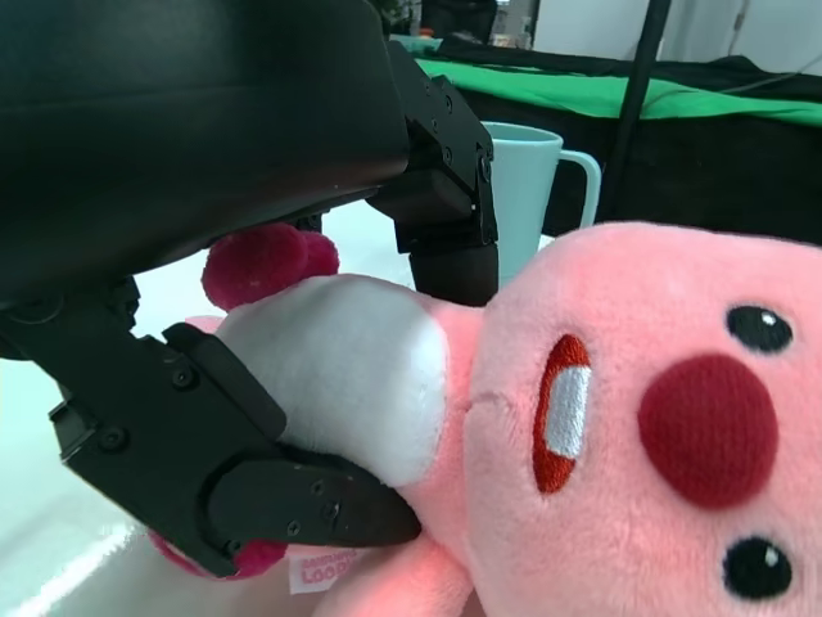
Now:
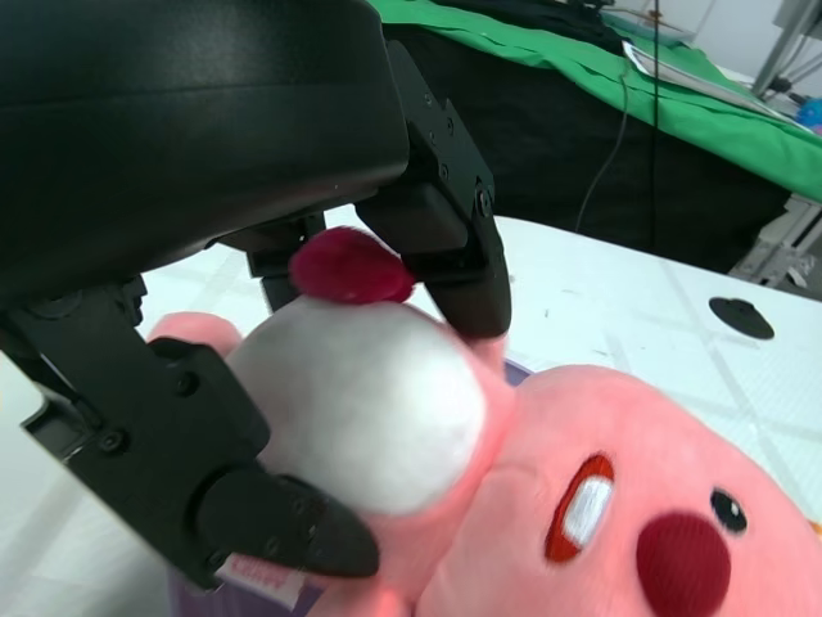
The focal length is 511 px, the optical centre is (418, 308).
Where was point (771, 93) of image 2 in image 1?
out of view
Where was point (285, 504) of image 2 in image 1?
on the gripper
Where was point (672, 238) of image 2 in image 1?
out of view
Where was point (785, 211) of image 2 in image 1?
out of view
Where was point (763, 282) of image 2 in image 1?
out of view
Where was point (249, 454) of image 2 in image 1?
on the gripper
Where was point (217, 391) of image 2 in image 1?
on the gripper
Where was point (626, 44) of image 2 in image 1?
out of view
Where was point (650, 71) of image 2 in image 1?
out of view
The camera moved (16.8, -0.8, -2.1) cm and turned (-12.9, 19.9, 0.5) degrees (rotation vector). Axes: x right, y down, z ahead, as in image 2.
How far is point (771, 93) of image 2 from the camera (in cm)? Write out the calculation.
Same point in image 1: out of view, so can't triangulate
Depth by eye ≈ 114.8 cm
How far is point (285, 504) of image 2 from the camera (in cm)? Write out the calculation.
Same point in image 1: it moves with the camera, so can't triangulate
Depth by eye ≈ 9.8 cm
